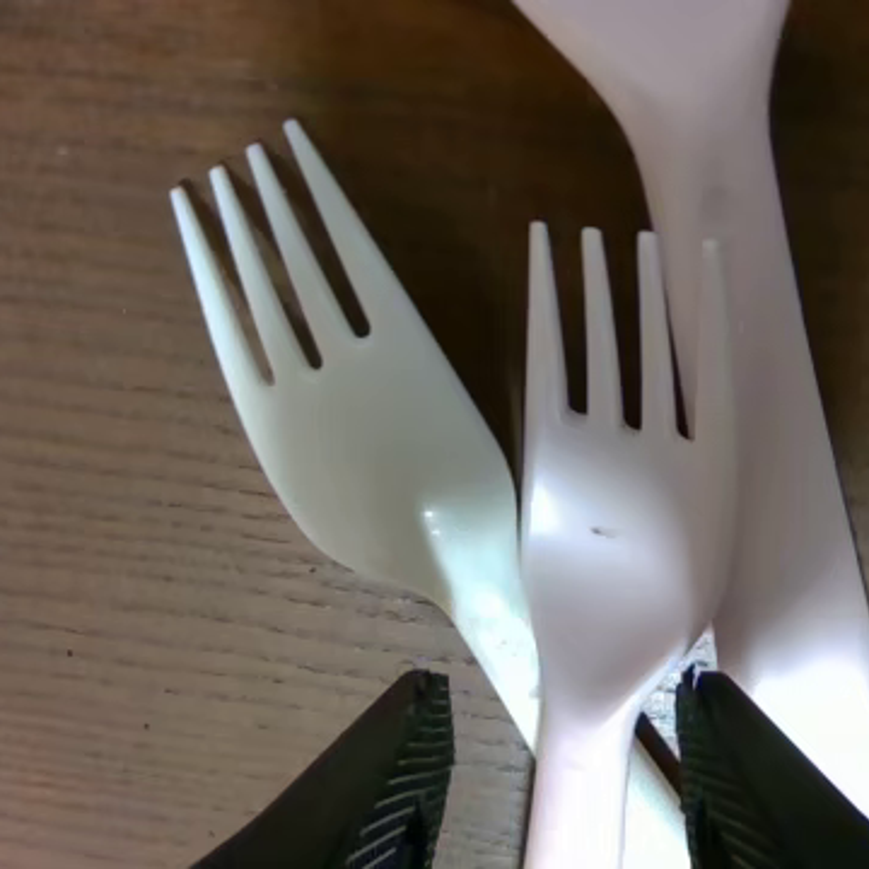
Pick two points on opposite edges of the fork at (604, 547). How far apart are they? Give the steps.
Actual size ≈ 2.4 cm
Edge pixels: (522, 546), (727, 550)
Size in the image = sqrt((727 - 522)^2 + (550 - 546)^2) = 205 px
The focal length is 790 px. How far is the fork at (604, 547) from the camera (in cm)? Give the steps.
Depth = focal length * actual size / size in the image = 790 * 2.4 / 205 = 9.2 cm
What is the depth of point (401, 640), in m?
0.110
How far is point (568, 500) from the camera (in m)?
0.088
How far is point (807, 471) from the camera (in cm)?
9.1
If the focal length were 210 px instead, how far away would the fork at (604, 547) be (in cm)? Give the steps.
Depth = focal length * actual size / size in the image = 210 * 2.4 / 205 = 2.5 cm
